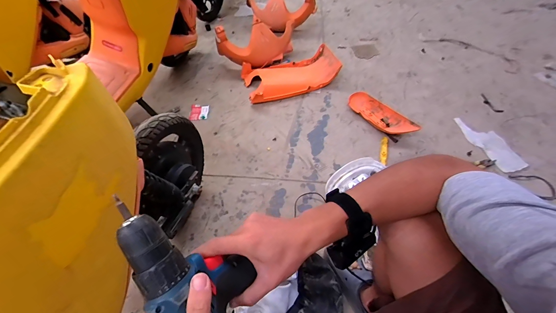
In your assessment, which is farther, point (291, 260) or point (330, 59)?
point (330, 59)

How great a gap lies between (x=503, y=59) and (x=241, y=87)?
1.623 meters

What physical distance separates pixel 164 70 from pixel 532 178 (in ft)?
5.696

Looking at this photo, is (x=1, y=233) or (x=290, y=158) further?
(x=290, y=158)

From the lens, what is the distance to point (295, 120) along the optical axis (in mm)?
1178

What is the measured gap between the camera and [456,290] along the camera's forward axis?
333 mm

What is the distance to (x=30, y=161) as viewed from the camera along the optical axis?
26.2 cm

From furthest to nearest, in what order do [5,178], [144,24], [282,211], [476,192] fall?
1. [144,24]
2. [282,211]
3. [476,192]
4. [5,178]

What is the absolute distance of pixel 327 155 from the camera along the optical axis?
1.048 meters

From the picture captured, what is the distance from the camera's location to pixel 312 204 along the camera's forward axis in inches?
35.15

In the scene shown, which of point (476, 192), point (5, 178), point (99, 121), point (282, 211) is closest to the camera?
point (5, 178)

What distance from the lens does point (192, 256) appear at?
27.8 cm

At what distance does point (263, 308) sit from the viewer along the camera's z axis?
648 mm

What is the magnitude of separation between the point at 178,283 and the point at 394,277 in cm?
31.2

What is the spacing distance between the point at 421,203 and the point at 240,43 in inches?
59.80

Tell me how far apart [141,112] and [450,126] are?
1.369m

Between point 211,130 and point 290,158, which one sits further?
point 211,130

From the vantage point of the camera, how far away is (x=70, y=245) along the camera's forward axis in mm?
326

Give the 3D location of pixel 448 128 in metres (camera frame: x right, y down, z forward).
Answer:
(0.755, -0.125, 1.143)

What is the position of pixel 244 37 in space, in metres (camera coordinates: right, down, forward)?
(-0.209, -0.733, 1.589)

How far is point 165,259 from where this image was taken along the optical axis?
24.3 cm

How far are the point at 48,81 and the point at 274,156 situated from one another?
0.787 meters

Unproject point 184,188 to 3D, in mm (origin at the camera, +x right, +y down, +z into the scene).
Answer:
(-245, 85, 678)
